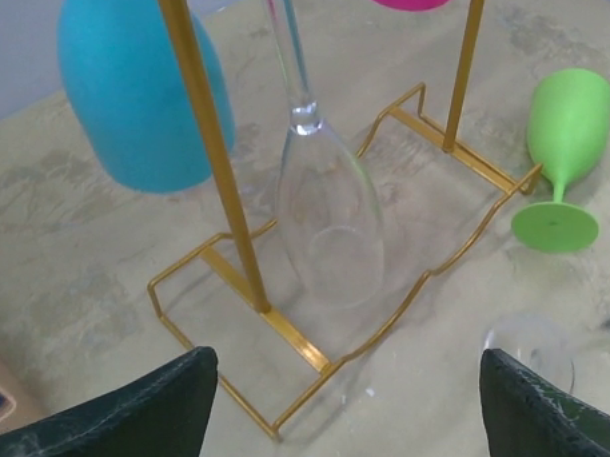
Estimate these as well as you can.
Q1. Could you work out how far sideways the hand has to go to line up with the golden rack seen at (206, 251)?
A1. 13 cm left.

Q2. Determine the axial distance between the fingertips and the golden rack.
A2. Approximately 21 cm.

